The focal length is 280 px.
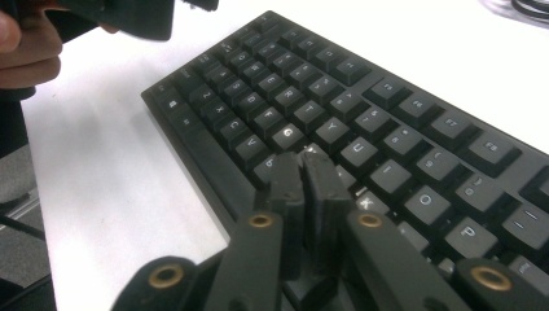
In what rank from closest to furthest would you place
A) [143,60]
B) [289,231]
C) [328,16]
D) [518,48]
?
[289,231], [518,48], [328,16], [143,60]

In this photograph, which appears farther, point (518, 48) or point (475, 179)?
point (518, 48)

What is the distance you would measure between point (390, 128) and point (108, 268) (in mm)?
169

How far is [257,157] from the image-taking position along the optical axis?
152mm

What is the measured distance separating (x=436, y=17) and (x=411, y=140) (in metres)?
0.14

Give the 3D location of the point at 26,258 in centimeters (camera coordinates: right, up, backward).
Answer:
(-80.5, -33.5, -90.9)

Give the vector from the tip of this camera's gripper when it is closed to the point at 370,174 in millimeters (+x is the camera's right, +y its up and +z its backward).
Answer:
(36, -2, -17)

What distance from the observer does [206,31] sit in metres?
0.28

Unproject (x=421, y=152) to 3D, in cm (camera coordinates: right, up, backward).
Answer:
(6.9, 0.2, -13.1)

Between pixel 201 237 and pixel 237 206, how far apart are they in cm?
3.5

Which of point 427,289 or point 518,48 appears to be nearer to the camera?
point 427,289

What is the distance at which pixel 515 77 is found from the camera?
169 mm

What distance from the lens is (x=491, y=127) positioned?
0.13m

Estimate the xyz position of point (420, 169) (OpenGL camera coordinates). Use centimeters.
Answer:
(6.5, -0.6, -12.5)

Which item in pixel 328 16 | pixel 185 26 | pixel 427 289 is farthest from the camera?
pixel 185 26

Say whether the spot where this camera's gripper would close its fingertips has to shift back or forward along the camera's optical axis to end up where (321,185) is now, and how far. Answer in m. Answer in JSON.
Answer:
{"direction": "back", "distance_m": 0.034}

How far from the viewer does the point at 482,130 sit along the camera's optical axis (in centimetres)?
12.8

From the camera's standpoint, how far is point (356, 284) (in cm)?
6.5

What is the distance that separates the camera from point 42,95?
0.892 feet

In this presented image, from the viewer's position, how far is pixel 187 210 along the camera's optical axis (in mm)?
164

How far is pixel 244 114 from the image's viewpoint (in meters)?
0.17

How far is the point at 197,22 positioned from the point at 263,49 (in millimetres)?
130

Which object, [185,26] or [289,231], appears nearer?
[289,231]

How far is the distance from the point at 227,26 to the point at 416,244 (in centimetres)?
25.1

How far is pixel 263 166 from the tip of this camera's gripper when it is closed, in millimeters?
36

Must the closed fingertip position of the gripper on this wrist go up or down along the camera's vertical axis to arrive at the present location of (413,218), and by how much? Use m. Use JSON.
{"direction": "down", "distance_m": 0.019}

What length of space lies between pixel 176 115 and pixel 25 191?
1.28 metres
